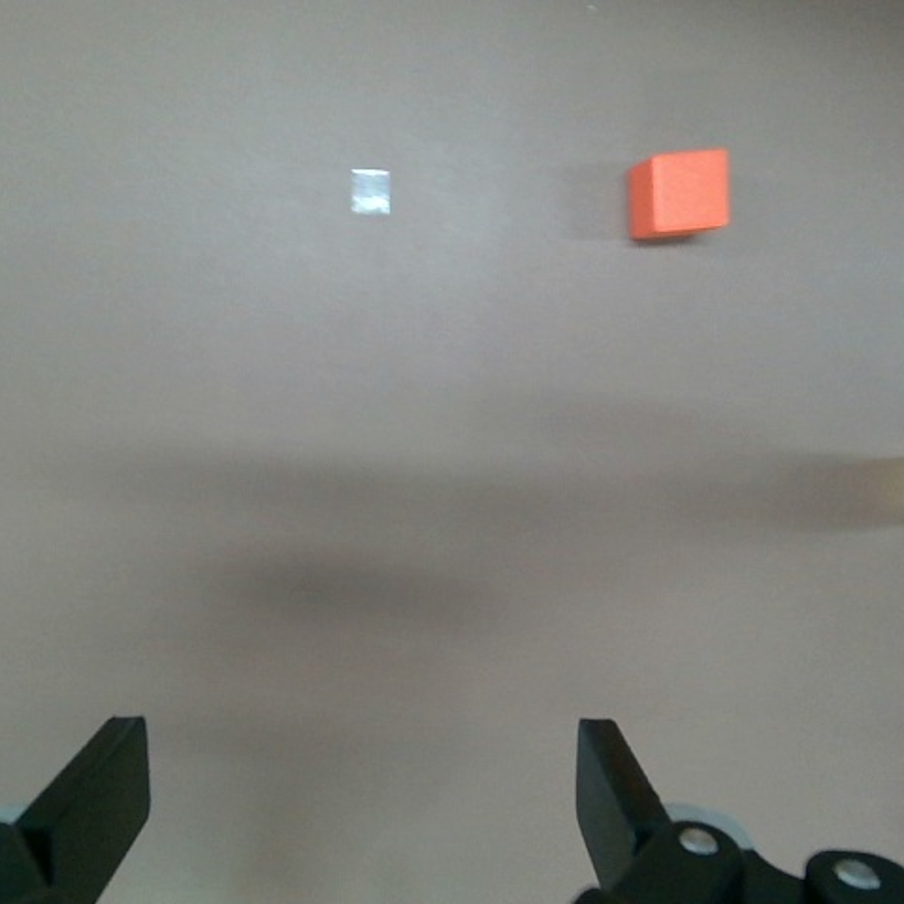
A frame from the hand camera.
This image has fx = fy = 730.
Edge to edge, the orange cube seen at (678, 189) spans 2.5 in.
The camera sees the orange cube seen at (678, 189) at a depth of 18.8 in.
